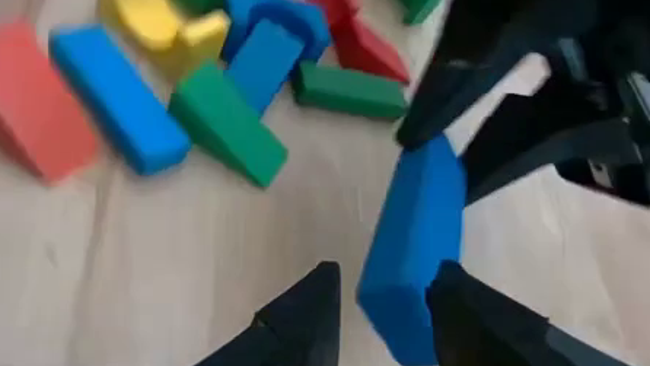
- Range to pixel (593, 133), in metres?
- The camera is 0.19m from pixel (593, 133).
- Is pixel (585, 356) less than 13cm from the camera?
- Yep
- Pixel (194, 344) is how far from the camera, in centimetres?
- I'd say 19cm.
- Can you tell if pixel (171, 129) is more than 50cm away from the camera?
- Nope
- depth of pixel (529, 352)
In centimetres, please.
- It's about 6cm away.
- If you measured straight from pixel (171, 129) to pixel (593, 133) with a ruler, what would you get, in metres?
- roughly 0.18m
